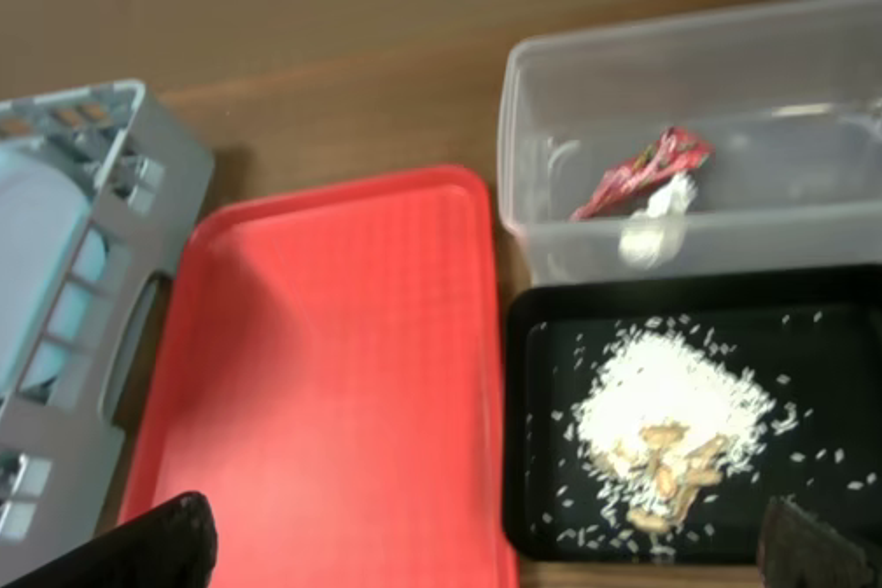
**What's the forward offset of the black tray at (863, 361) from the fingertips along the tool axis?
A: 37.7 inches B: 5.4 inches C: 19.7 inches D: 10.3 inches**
D

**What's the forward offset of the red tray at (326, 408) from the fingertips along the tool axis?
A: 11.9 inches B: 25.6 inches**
A

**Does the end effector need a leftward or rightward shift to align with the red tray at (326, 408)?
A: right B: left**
B

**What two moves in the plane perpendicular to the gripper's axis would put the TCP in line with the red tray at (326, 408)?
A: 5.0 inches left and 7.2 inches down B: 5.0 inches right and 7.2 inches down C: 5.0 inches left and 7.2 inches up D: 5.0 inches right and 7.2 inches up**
A

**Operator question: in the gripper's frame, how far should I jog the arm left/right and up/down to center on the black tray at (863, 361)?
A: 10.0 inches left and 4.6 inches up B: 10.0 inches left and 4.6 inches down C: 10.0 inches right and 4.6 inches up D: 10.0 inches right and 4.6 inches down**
D

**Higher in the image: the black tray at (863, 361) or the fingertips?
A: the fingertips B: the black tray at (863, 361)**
B

